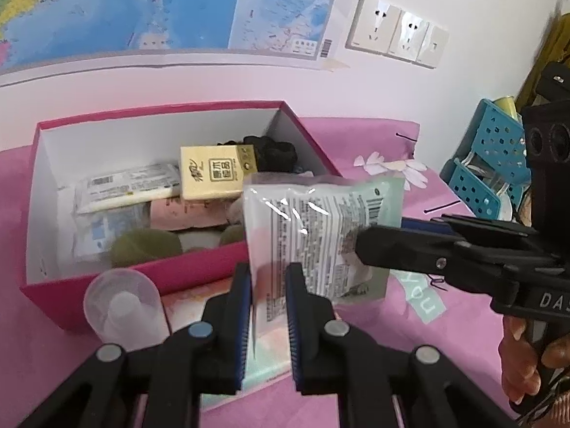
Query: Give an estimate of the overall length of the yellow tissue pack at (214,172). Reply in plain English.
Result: At its longest, the yellow tissue pack at (214,172) measures roughly 7.2 centimeters.
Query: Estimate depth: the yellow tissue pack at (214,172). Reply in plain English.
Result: Measured from the camera, the yellow tissue pack at (214,172) is 27.3 centimeters away.
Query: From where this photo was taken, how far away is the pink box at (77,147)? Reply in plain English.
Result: The distance from the camera to the pink box at (77,147) is 26.7 centimeters.
